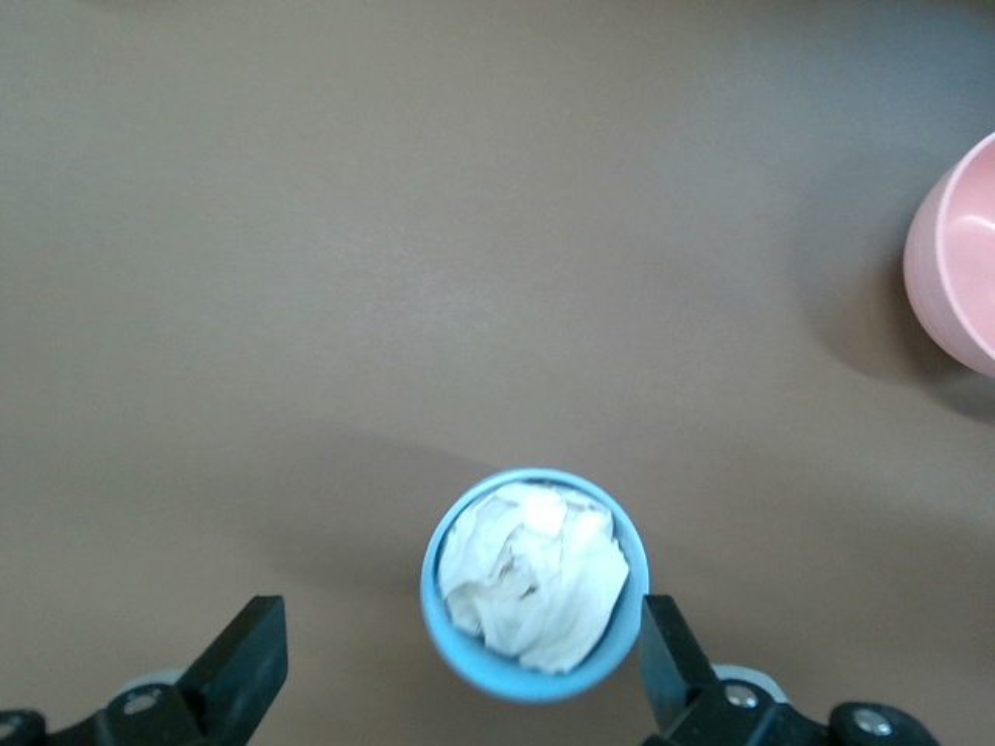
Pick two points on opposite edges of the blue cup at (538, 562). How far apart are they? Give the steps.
Real span ~ 8.6 cm
Edges: (506, 699), (561, 471)
Apparent span = sqrt((561 - 506)**2 + (699 - 471)**2) = 235 px
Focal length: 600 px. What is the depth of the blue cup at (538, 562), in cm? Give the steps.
Depth = focal length * real span / apparent span = 600 * 8.6 / 235 = 22.0 cm
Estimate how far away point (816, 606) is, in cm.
31.7
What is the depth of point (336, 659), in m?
0.30
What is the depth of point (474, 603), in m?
0.23
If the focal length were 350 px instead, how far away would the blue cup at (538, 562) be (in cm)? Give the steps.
Depth = focal length * real span / apparent span = 350 * 8.6 / 235 = 12.8 cm
